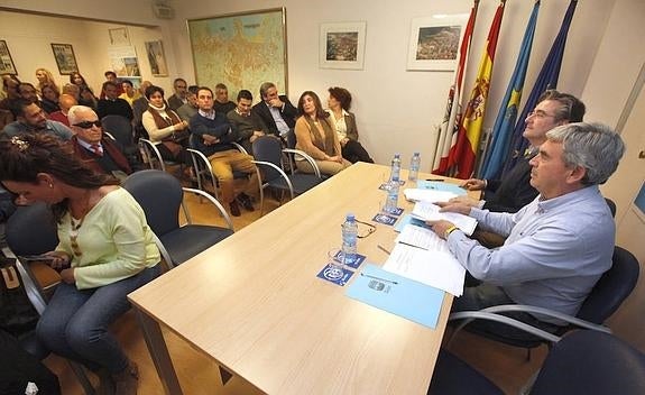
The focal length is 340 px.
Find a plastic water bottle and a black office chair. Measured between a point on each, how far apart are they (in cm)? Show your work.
Plastic water bottle: pixel (349, 237), depth ≈ 132.8 cm
Black office chair: pixel (583, 318), depth ≈ 120.2 cm
Difference in the image plane ≈ 85.5 cm
Depth difference = 132.8 - 120.2 = 12.6 cm
Straight-line distance = √(difference in the image plane² + depth difference²) = √(85.5² + 12.6²) = 86.4 cm
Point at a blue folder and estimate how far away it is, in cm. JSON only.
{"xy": [397, 295], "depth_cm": 112.6}
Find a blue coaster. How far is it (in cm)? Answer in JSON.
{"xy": [335, 275], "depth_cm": 122.8}
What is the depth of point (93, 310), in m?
1.313
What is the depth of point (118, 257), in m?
1.400
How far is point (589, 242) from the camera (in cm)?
110.0
